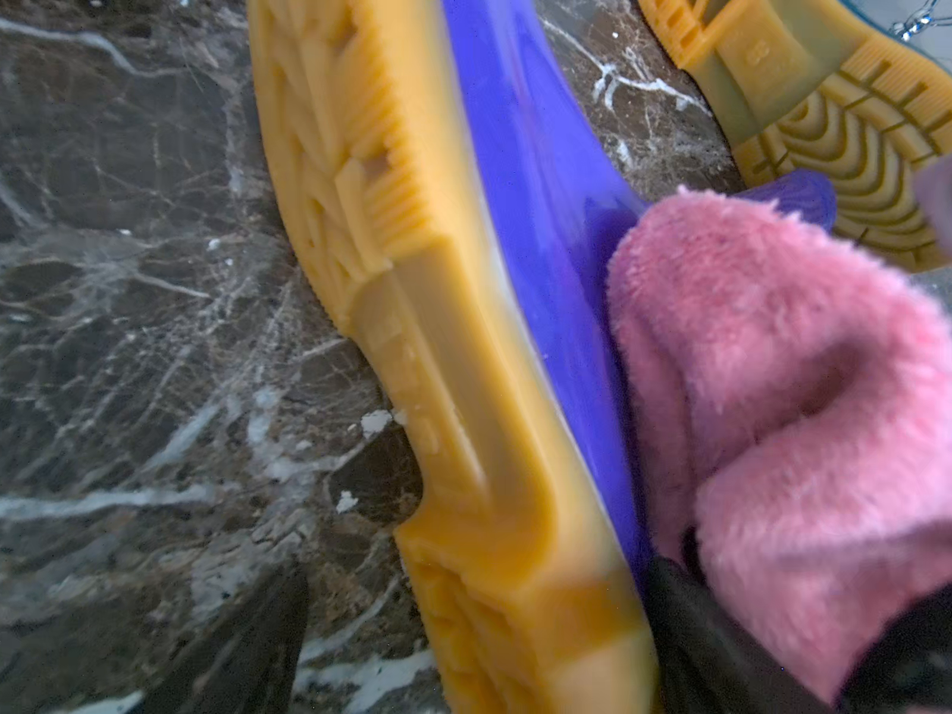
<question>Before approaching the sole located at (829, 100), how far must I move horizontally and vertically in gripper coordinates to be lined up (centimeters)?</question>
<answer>right: 18.9; up: 10.6</answer>
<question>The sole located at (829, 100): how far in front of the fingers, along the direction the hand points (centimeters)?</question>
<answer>18.3</answer>
